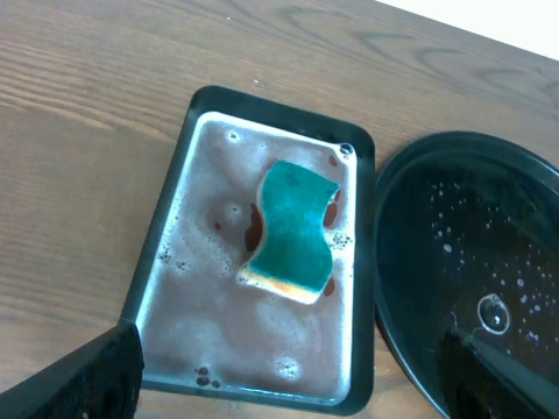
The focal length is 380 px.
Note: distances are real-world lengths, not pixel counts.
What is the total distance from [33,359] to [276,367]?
0.176 meters

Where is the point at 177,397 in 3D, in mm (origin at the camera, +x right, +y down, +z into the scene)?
(-75, 138, 278)

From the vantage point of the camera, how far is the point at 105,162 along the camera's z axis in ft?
1.173

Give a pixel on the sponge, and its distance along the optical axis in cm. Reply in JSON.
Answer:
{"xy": [294, 227], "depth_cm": 33.3}

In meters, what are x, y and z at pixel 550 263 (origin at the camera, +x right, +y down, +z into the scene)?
(0.315, 0.063, 0.427)

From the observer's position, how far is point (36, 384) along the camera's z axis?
0.209 ft

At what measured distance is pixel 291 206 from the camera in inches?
13.41

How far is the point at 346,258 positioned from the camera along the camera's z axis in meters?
0.356

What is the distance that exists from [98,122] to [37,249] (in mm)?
137

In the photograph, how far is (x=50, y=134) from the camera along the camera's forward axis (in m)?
0.357

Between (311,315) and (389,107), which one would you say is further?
(389,107)

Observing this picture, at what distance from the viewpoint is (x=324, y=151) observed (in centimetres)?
40.8

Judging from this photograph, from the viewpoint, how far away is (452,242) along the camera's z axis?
1.326 feet

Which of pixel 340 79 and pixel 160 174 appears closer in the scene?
pixel 160 174

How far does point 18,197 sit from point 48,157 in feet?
0.147

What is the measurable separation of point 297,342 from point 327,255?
77 mm

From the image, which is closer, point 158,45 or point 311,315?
point 311,315

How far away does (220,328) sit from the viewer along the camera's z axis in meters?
0.300

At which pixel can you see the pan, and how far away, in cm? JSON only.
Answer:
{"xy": [207, 210], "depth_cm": 34.4}
